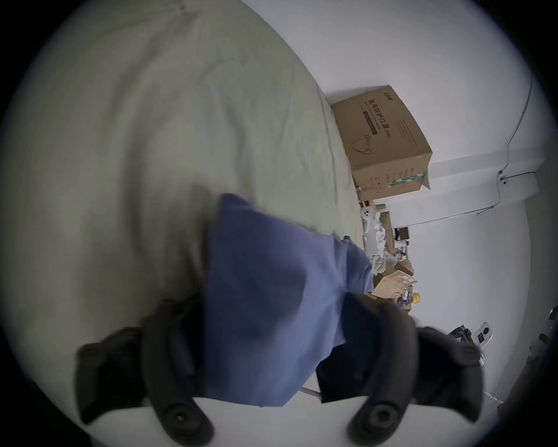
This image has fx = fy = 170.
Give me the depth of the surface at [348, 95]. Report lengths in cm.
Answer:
88.3 cm or so.
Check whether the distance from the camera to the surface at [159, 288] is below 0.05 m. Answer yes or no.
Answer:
No.
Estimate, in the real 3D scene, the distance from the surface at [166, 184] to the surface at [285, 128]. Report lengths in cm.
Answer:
Just about 20.7 cm.
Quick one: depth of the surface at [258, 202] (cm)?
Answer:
15.2 cm from the camera.
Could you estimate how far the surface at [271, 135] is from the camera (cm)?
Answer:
It's about 19.2 cm away.
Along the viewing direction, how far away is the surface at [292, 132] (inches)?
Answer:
9.8 in from the camera.
